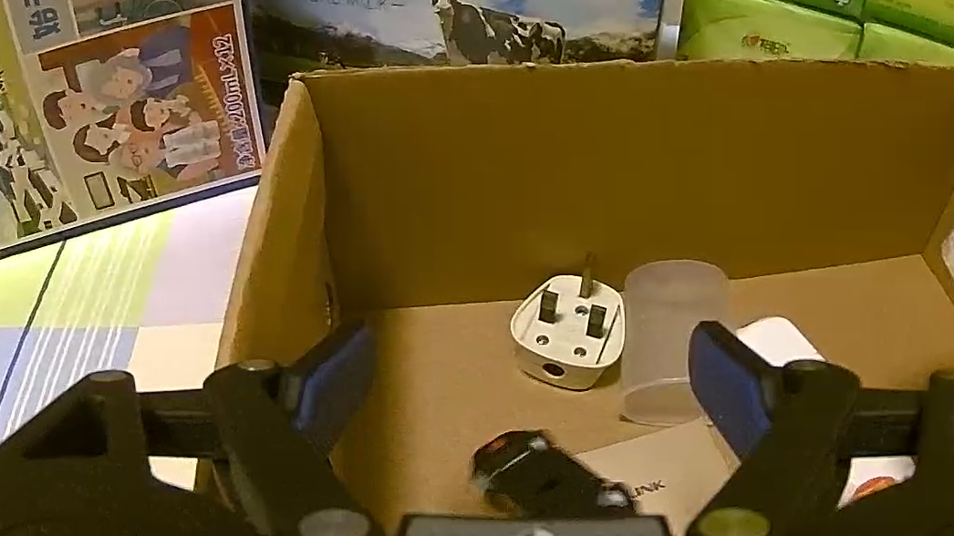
Input: Would you mind estimating how wide the white plug at column 569, row 323 is? Roughly is fine.
Output: 2 in.
Input: Now find how far the white plug at column 569, row 323 is from the cloudy plastic cup at column 670, row 294. Roughly is fine.
Output: 2 in.
Input: What's the z-distance of the white plug at column 569, row 323 from the camera? Roughly is fine.
Output: 11 in.
